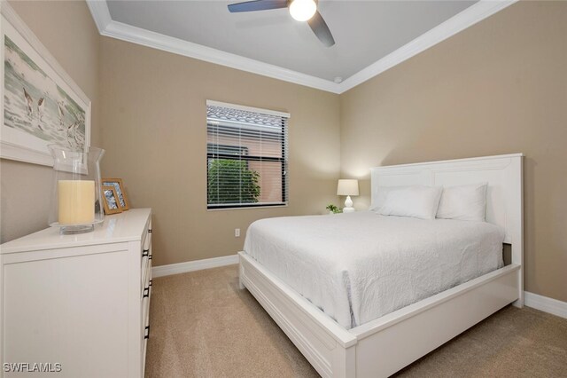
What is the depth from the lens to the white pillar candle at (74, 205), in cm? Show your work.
Opposite edges: (75, 180), (75, 225)
Actual size across the view ≈ 20.7 cm
Size in the image = 225 - 180 = 45 px
Focal length ≈ 240 px
Distance from the camera = focal length × actual size / size in the image = 240 × 20.7 / 45 = 110.4 cm
